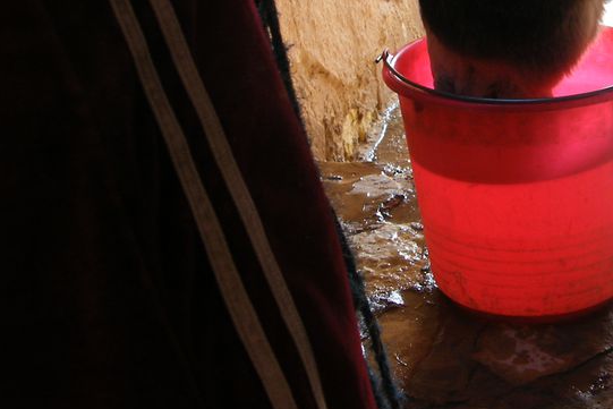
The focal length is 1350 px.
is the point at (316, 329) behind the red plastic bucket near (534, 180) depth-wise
No
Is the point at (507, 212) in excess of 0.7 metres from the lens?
Yes
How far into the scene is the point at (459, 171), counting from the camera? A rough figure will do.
1.4 metres
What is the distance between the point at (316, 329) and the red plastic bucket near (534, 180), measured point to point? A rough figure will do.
0.6 metres
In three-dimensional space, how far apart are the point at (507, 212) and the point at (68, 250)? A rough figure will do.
0.7 metres
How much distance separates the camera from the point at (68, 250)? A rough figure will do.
0.8 metres
